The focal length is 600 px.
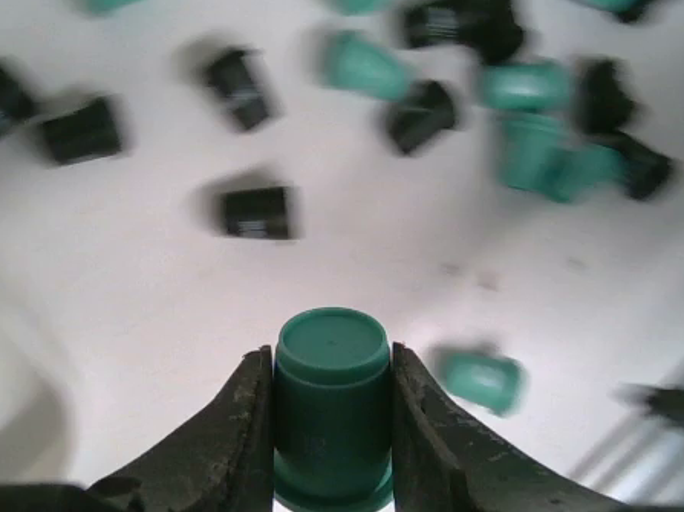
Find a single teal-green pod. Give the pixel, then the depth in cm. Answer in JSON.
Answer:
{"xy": [331, 427], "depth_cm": 12.8}

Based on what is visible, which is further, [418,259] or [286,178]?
[418,259]

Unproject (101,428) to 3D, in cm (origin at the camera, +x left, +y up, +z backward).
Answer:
(13.5, -9.7, -32.5)

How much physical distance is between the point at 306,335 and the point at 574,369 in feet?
1.07

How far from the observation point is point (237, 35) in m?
0.35

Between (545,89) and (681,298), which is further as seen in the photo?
(681,298)

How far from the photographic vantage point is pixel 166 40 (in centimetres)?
33.9

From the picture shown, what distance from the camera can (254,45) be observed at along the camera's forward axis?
353 mm

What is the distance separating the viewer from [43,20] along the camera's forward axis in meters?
0.32

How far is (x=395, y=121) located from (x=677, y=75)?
0.738 ft

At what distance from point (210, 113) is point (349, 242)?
0.368ft

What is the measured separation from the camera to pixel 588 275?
1.365 feet

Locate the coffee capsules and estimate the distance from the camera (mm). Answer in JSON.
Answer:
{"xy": [424, 118], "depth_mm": 353}

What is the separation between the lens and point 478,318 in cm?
39.2

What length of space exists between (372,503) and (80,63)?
294 mm

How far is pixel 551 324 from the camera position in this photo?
0.41 meters

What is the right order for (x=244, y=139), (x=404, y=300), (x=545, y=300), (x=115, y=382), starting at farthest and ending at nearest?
(x=545, y=300), (x=404, y=300), (x=244, y=139), (x=115, y=382)

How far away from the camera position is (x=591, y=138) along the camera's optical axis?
41.7 cm

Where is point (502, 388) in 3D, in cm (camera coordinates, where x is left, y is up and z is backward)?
(-9.4, -7.8, -35.7)
